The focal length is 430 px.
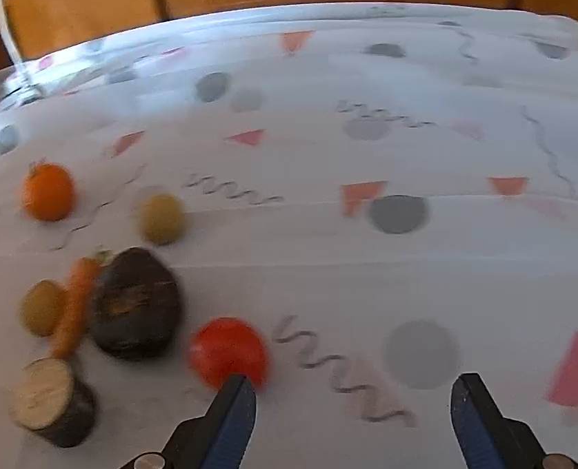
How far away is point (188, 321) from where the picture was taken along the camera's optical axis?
0.605 ft

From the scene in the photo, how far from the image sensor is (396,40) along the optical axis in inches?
11.86

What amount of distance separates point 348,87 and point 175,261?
182mm

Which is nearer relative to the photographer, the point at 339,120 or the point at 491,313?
the point at 491,313

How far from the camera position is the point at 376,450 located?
131mm

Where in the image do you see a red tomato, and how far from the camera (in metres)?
[227,353], 0.147 metres

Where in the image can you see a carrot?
[75, 304]

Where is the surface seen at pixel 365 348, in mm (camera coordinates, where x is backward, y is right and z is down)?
(-162, 30, 45)

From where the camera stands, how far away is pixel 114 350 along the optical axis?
16.3 centimetres

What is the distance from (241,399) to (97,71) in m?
0.453

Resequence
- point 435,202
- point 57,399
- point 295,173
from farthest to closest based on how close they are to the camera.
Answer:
point 295,173 > point 435,202 > point 57,399

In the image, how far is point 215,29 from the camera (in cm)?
40.0

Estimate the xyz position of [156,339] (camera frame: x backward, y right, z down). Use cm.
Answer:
(-16.1, -5.4, 4.1)

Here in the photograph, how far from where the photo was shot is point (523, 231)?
188mm

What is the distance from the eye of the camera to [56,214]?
0.816ft

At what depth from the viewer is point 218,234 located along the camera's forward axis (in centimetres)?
22.1

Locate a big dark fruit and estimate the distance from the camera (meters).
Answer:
(135, 300), 0.167 meters

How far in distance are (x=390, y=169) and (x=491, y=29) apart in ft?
0.793

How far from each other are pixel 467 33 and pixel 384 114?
0.333 feet

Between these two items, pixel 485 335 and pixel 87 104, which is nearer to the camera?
pixel 485 335
